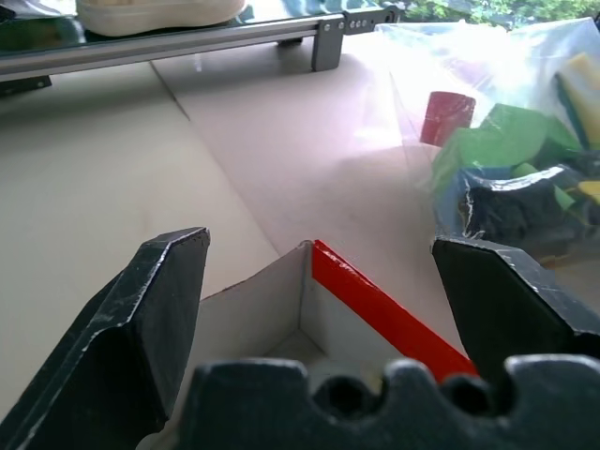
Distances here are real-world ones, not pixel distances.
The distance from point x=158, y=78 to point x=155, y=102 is 58 mm.
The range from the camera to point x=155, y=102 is 413 mm.
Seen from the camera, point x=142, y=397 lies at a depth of 65 mm.
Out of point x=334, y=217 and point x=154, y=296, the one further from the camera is point x=334, y=217.
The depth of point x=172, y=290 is 74 mm.
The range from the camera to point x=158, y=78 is 451 mm.
